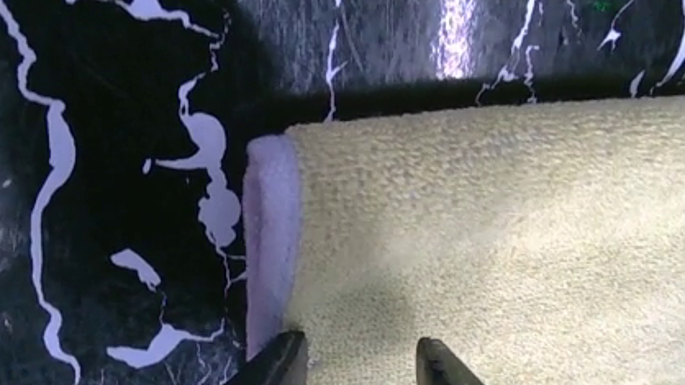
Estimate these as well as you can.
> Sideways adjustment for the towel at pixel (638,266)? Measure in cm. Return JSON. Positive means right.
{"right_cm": 7.7}
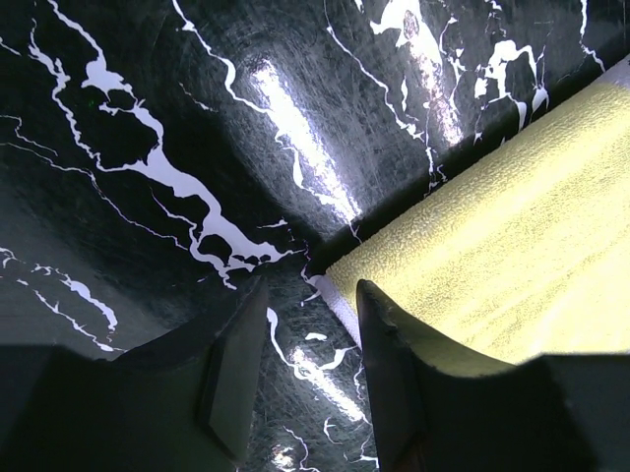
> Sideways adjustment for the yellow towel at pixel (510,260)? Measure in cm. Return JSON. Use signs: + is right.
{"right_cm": 10.0}
